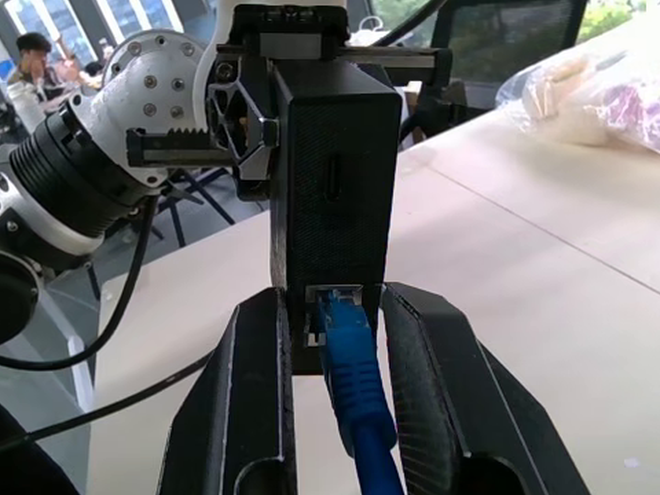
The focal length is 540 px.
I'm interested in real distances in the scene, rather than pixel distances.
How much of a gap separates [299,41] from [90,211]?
14.5 cm

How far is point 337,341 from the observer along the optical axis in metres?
0.091

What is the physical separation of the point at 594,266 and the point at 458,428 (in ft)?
1.252

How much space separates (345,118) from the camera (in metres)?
0.095

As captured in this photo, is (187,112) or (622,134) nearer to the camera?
(187,112)

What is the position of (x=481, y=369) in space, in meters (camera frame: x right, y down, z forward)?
(0.019, 0.016, 0.070)

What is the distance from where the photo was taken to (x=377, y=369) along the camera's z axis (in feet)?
0.288

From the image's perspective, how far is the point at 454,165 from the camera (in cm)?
63.2

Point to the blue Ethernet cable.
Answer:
(355, 403)

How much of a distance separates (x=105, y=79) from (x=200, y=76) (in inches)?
2.16

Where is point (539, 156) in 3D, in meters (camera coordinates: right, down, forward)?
(0.212, -0.092, 0.574)

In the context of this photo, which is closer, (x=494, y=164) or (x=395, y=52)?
(x=395, y=52)

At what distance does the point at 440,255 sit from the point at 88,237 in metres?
0.308

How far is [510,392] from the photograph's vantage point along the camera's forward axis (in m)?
0.068

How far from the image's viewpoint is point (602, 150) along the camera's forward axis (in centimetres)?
53.9

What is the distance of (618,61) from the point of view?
0.542 meters

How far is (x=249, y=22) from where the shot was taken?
0.156 metres

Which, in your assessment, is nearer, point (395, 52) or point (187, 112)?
point (395, 52)
